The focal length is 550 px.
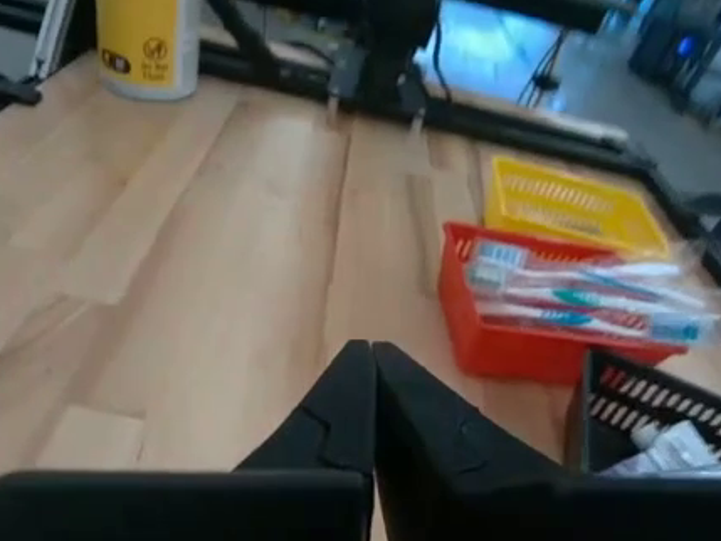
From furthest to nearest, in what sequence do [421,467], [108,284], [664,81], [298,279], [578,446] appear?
1. [664,81]
2. [298,279]
3. [108,284]
4. [578,446]
5. [421,467]

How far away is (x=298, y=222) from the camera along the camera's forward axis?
47.2cm

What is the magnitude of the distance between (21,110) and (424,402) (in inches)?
22.43

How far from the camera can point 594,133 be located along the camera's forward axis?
79.3cm

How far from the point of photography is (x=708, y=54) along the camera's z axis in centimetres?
411.8

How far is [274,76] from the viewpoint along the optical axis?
26.28 inches

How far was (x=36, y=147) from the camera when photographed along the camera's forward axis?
0.464 metres

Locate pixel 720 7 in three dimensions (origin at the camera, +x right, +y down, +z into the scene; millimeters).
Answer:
(2552, -1871, 4006)

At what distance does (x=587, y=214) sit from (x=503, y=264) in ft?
0.651

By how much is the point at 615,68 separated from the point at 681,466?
5.029 meters

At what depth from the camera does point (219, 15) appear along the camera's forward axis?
25.09 inches

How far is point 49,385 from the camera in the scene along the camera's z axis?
29.3 cm

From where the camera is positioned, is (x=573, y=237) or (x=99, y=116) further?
(x=99, y=116)

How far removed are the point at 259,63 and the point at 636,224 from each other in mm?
456

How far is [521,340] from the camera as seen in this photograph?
0.360 meters

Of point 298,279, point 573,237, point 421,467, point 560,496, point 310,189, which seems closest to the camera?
point 560,496

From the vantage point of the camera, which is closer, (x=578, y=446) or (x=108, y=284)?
(x=578, y=446)

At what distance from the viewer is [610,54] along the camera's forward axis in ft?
16.261

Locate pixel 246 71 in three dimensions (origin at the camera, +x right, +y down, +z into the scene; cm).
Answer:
(-14.1, -24.5, 66.3)

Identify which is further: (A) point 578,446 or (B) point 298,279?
(B) point 298,279

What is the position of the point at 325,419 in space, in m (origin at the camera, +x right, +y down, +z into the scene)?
(-0.005, 0.019, 0.071)

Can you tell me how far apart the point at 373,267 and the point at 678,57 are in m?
4.743

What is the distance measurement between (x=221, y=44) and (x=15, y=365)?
1.705 ft
